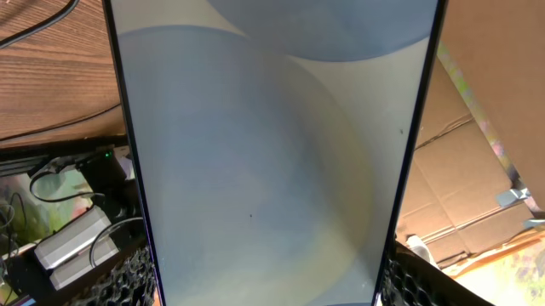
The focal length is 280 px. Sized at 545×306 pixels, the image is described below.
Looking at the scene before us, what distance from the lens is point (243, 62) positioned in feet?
0.226

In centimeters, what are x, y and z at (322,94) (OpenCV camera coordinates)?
(1.3, -1.5, 7.2)

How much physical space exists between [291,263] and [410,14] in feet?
0.257

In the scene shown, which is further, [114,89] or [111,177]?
[111,177]

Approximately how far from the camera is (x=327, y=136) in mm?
76

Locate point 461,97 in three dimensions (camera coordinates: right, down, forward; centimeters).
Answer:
(58.3, -17.4, 84.7)

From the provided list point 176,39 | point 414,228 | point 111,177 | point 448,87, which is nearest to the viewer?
point 176,39

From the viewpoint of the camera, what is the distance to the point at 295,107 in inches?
2.87

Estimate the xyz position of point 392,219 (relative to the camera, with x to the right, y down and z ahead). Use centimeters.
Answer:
(3.6, 2.0, 8.5)

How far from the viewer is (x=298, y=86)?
0.071m

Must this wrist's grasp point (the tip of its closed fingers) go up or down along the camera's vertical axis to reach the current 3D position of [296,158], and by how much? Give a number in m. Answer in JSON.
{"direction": "up", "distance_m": 0.032}

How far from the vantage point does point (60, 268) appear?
542 millimetres

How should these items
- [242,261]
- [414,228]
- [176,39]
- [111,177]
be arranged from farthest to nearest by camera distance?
[414,228] → [111,177] → [242,261] → [176,39]

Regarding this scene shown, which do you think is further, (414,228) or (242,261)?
(414,228)

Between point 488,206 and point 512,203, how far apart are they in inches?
2.55

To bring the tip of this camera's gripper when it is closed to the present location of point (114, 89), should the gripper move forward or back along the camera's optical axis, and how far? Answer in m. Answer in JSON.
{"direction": "forward", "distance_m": 0.295}

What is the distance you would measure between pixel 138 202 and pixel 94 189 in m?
0.080

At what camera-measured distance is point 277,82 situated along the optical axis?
7.1 centimetres

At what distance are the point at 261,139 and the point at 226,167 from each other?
0.51 inches

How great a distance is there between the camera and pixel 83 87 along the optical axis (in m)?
0.342

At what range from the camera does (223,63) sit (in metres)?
0.069

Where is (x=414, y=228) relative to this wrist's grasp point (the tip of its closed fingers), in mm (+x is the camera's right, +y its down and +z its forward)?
(480, 221, 840)

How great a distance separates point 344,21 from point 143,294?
9.5cm

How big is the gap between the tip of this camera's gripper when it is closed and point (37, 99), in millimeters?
359

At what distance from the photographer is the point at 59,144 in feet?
1.431

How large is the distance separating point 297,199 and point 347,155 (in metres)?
0.019

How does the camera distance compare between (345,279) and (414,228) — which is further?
(414,228)
